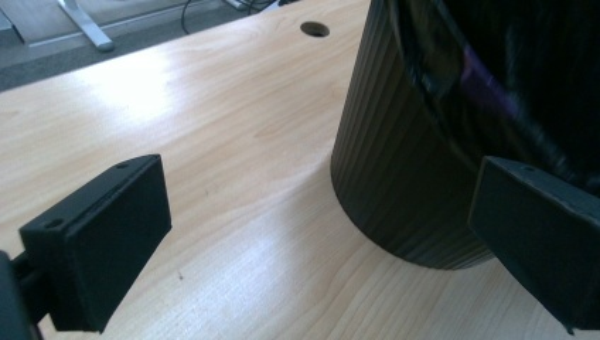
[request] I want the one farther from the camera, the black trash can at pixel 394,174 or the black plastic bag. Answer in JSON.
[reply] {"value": "black trash can"}
